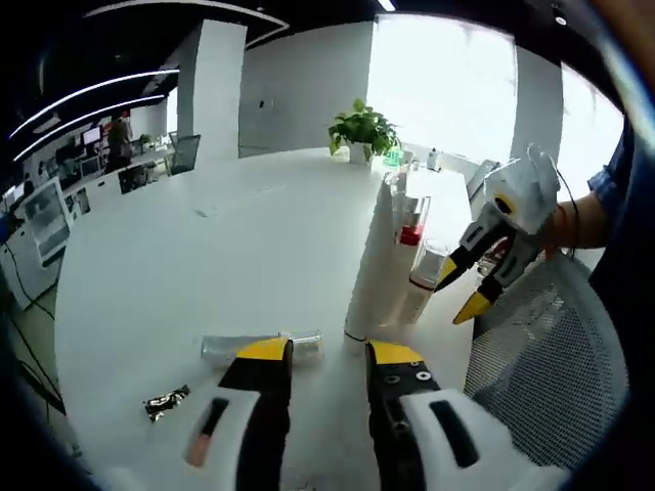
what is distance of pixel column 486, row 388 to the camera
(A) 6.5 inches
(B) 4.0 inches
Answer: (A) 6.5 inches
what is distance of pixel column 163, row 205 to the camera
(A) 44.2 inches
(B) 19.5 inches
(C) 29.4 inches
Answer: (B) 19.5 inches
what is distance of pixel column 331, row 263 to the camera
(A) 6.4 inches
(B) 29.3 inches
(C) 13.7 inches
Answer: (C) 13.7 inches
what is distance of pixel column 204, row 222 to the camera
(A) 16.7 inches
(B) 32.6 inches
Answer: (A) 16.7 inches
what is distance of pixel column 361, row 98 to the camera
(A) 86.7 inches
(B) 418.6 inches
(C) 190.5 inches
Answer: (A) 86.7 inches
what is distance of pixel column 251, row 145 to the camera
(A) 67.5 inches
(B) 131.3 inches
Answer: (B) 131.3 inches
